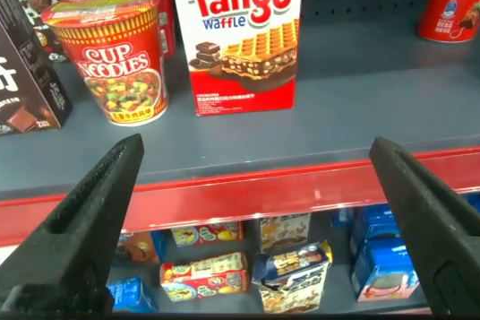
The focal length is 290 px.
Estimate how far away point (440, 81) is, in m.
0.32
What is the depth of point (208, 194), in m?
0.24
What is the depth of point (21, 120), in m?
0.29
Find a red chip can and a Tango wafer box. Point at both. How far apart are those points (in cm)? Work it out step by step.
Red chip can: at (453, 14), depth ~ 36.1 cm
Tango wafer box: at (240, 30), depth ~ 24.0 cm
Offset across the image ~ 28.1 cm
Depth offset = 36.1 - 24.0 = 12.1 cm
Straight-line distance = sqrt(offset across the image**2 + depth offset**2) = sqrt(28.1**2 + 12.1**2) = 30.6 cm
